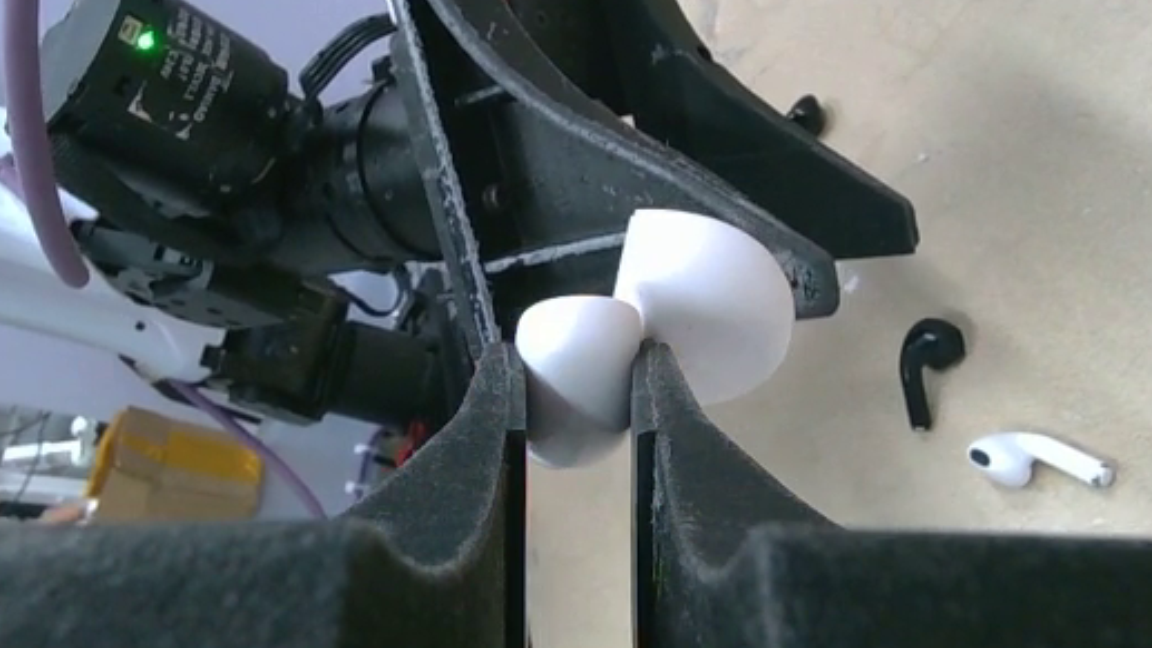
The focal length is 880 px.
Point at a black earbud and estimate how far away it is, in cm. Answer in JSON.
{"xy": [936, 344], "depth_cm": 25.1}
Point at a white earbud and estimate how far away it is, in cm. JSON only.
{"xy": [1006, 455], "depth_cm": 22.0}
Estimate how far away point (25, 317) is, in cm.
45.2
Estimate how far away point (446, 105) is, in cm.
19.7
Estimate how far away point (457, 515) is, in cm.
7.8
